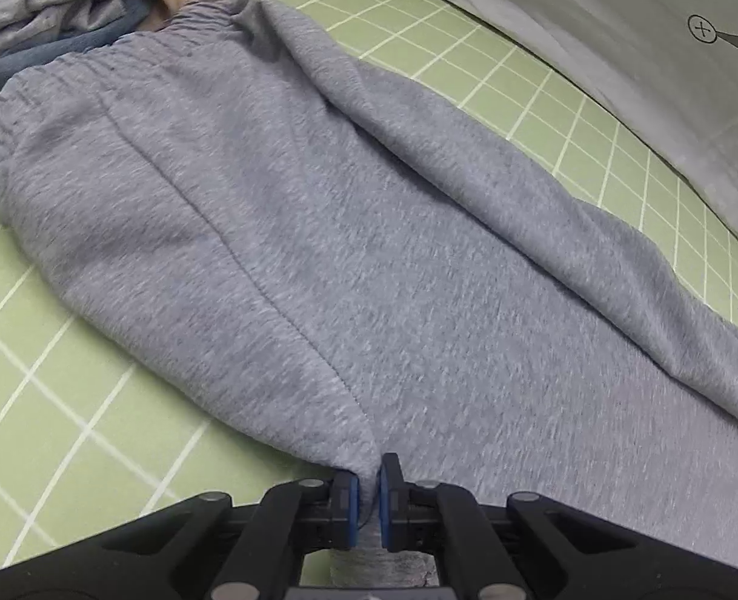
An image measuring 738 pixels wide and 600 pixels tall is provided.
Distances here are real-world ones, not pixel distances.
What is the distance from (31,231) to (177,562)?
16.4 centimetres

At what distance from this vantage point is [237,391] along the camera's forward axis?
0.149m

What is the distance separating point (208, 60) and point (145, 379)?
0.178 meters

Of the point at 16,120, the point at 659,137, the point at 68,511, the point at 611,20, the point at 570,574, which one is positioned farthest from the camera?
the point at 659,137

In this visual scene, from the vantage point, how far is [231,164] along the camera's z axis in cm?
19.6

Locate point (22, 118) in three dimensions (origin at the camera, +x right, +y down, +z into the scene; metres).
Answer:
(-0.169, -0.098, 0.163)

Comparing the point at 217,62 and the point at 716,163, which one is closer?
the point at 217,62

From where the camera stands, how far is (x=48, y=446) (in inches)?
5.54

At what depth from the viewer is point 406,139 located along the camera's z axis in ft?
0.735

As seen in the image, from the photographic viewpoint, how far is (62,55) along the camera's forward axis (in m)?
0.189

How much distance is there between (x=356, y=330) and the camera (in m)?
0.181

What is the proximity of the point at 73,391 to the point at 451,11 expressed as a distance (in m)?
0.425

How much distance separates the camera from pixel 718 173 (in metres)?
0.330

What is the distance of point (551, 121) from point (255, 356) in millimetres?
290

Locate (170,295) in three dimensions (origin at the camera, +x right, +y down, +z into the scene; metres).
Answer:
(-0.073, -0.003, 0.157)

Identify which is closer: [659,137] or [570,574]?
[570,574]

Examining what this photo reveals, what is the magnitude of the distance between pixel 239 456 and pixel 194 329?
2.01 inches

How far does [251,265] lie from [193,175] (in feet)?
0.166

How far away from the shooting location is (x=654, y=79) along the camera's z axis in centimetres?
31.7

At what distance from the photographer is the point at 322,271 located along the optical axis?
18.8cm

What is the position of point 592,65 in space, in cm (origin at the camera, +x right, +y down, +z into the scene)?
(20.4, -22.4, 34.3)

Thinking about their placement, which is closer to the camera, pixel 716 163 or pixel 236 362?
pixel 236 362

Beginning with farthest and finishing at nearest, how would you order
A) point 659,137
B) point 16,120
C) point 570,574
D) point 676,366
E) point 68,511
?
point 659,137 > point 676,366 > point 16,120 > point 68,511 > point 570,574
